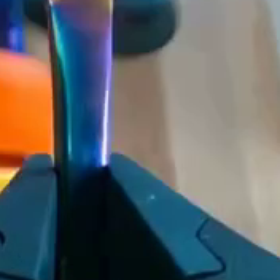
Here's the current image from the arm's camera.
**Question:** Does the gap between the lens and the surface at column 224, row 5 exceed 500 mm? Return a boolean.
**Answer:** false

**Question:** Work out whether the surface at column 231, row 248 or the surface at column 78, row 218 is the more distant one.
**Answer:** surface at column 78, row 218

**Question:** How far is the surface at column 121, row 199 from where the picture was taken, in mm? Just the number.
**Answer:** 85

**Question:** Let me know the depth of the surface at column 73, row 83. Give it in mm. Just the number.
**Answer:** 94

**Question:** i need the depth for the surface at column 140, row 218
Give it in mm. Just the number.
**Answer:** 78

